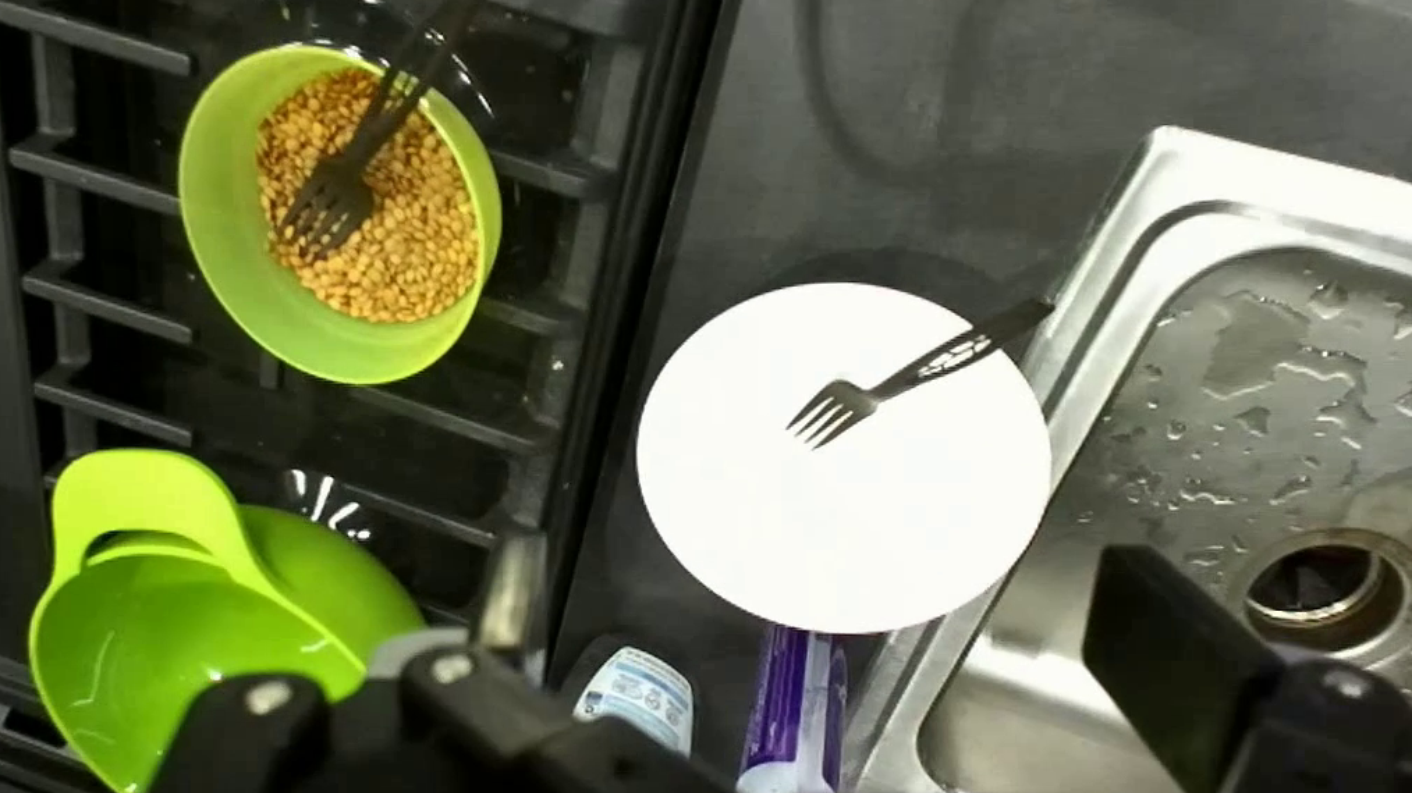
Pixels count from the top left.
The true width of the white bowl near <776, 527> is 180 mm.
Measured point to point, the stainless sink near <1291, 187> and the black fork near <922, 367> are 163 mm apart.
In this image, the depth of the smaller yellow-green bowl near <226, 221> is roughly 390 mm.
